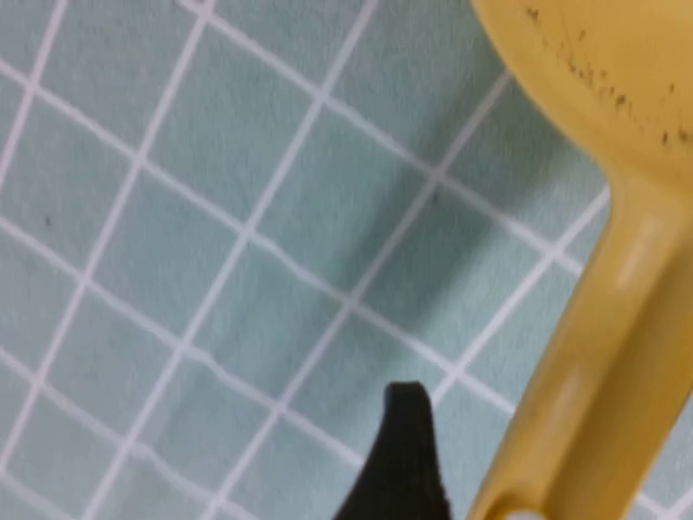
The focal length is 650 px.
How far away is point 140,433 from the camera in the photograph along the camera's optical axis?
27.2 cm

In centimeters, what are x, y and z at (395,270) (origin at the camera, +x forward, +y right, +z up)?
(22.5, 1.8, 0.0)

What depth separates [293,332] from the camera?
0.795 feet

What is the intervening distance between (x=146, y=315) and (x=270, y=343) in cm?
5.0

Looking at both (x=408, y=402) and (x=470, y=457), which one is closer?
(x=408, y=402)

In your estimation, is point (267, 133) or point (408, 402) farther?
point (267, 133)

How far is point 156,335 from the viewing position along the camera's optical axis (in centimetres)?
25.6

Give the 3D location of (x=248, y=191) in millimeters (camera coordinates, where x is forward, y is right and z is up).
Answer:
(229, -33, 27)

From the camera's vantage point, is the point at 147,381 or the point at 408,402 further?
the point at 147,381

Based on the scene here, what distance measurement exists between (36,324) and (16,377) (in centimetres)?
2.8

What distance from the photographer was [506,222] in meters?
0.211

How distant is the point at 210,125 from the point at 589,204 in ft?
0.416

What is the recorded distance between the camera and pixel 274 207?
229 mm

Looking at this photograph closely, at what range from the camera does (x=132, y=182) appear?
239 millimetres

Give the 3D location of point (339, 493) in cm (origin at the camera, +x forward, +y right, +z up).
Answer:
(25.7, -0.1, -8.8)

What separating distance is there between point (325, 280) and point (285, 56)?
0.251 feet

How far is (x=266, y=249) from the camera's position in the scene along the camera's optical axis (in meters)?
0.235

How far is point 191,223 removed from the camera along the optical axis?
23.8 cm

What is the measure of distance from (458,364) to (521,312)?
1.14 inches

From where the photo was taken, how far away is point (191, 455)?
26.9 centimetres
